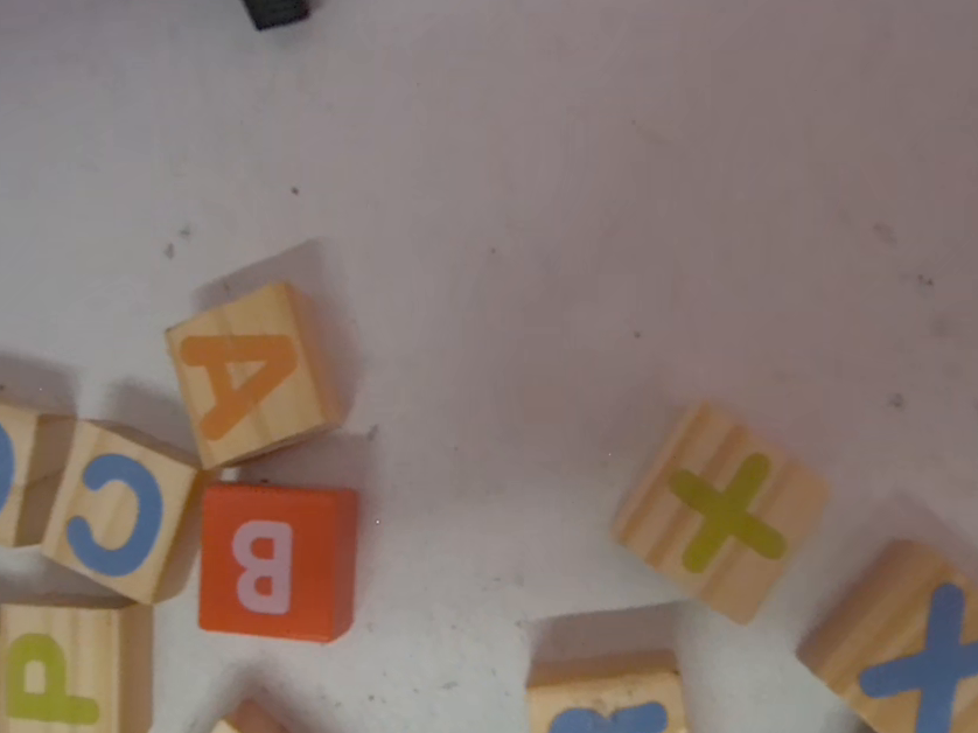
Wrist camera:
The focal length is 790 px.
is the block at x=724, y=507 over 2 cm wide Yes
